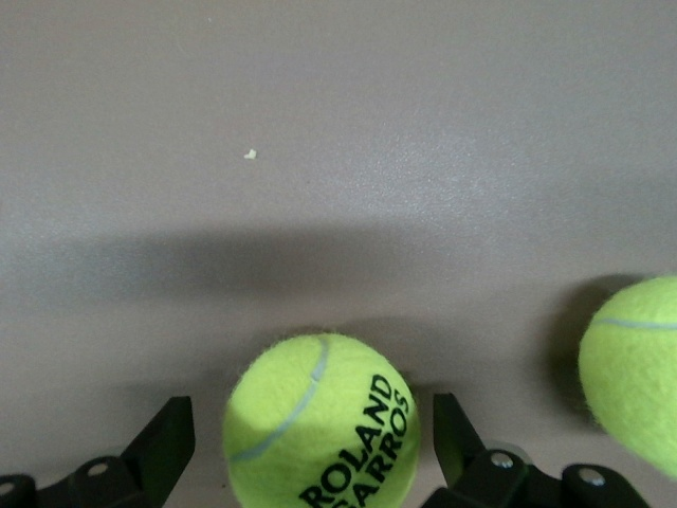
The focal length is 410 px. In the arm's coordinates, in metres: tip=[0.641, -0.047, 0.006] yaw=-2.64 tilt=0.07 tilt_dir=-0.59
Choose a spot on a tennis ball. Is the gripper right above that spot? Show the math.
Tennis ball: pixel (321, 423)
Going straight down, the gripper lands at: (313, 404)
Error right in the image ≈ 0.007 m
Error up in the image ≈ 0.015 m (measured parallel to the ground, though from here the point appears below the landing spot)
Image right, in the arm's axes = (cos(yaw), sin(yaw)) = (cos(-2.64), sin(-2.64)) = (-0.877, -0.481)
Image up, in the arm's axes = (-sin(yaw), cos(yaw)) = (0.481, -0.877)
Move = error right · image right + error up · image up = 0.007 · (-0.877, -0.481) + 0.015 · (0.481, -0.877) = (0.001, -0.017) m
Goal = tip + move = (0.641, -0.047) + (0.001, -0.017) = (0.642, -0.064) m
Distance to move = √(0.001² + (-0.017)²) = 0.017 m
Lined up (within 0.02 m)? 0.017 < 0.02, so yes
